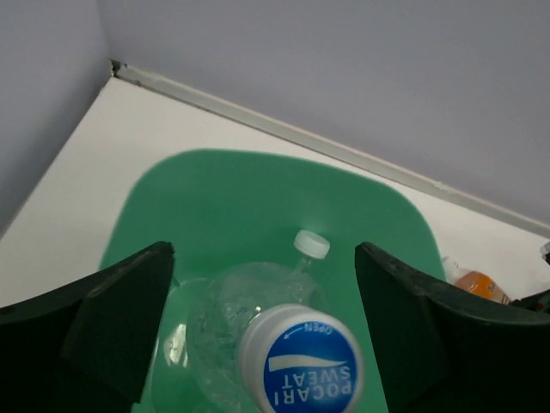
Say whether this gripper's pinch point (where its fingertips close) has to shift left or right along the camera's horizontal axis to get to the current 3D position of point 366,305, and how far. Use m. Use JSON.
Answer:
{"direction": "right", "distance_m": 0.042}

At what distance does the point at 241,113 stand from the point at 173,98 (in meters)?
0.12

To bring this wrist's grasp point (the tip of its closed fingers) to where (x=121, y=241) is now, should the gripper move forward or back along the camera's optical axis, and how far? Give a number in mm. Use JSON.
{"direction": "forward", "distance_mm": 42}

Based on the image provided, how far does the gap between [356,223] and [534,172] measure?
476 mm

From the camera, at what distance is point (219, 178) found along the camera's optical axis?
0.24 m

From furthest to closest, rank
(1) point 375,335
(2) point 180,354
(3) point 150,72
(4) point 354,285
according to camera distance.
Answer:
(3) point 150,72
(2) point 180,354
(4) point 354,285
(1) point 375,335

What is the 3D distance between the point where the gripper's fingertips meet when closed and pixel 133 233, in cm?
9.9

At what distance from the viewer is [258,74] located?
522 millimetres

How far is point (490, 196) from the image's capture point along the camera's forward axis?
2.103ft

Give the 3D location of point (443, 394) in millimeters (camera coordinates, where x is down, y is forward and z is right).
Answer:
(42, 77, 38)

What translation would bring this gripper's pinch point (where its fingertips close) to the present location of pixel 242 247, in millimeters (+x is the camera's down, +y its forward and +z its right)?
(19, 177, -28)

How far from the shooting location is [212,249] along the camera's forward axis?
0.32m

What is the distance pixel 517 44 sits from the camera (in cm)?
39.8

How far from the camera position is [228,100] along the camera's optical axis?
1.912ft

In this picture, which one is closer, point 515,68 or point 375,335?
point 375,335

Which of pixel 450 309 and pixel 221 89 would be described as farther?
pixel 221 89

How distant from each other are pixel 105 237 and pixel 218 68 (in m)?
0.31

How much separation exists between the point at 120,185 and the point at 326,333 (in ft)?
1.36

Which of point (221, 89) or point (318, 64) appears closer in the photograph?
point (318, 64)

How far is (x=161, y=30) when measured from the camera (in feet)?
1.62

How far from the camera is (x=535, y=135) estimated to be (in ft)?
1.64

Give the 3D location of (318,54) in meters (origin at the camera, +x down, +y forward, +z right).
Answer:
(-0.220, 0.470, 0.057)

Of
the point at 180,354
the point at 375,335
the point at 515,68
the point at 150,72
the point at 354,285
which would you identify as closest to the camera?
the point at 375,335

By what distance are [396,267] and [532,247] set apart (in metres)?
0.68

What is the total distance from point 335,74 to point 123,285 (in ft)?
1.53

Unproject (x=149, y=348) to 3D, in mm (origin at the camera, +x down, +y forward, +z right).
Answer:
(50, 122, -47)

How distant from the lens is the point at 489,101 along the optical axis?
18.46 inches
